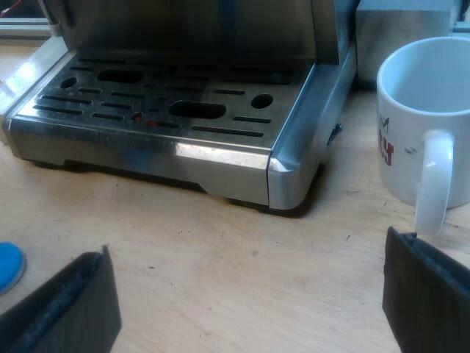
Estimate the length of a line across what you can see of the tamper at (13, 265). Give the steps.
Physical size ≈ 3.7 cm
Endpoints: (13, 243), (13, 286)
Size in the image = 286 - 243 = 43 px
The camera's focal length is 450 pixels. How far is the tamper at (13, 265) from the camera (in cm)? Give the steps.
Depth = focal length · physical size / size in the image = 450 · 3.7 / 43 = 38.7 cm
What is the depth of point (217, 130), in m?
0.370
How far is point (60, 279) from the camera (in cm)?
8.1
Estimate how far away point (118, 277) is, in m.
0.370
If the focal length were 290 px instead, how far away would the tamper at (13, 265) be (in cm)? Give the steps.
Depth = focal length · physical size / size in the image = 290 · 3.7 / 43 = 25.0 cm
